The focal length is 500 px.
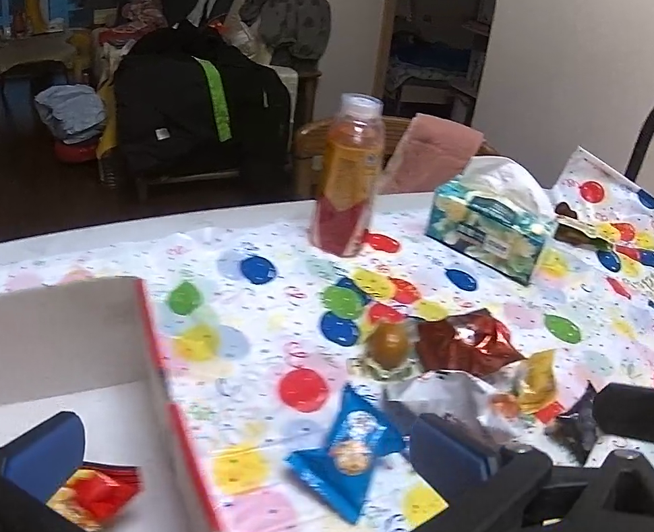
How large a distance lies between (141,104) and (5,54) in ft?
6.636

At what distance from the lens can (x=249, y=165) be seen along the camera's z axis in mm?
2035

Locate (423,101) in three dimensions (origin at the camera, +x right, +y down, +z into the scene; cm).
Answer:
(72.2, -119.2, 350.3)

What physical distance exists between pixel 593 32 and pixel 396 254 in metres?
0.810

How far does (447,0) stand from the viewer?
145.18 inches

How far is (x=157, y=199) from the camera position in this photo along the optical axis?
6.765ft

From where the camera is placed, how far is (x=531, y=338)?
0.530 m

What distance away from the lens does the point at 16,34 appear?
3287mm

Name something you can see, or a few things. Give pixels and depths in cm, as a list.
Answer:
- brown round wrapped sweet [388,343]: 45.0 cm
- dark red foil packet [463,343]: 43.9 cm
- blue triangular snack packet [344,447]: 33.7 cm

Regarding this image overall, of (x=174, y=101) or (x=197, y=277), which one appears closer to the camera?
(x=197, y=277)

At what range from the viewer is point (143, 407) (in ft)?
1.225

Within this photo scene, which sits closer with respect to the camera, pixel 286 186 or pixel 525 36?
pixel 525 36

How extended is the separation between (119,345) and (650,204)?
83.8cm

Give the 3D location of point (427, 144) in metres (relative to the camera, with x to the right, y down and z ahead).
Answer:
(0.210, -0.249, 1.009)

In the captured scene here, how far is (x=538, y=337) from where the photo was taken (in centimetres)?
53.2

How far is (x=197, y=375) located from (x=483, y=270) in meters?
0.388

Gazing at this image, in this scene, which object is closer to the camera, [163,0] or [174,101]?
[174,101]

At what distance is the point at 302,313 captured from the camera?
0.503m
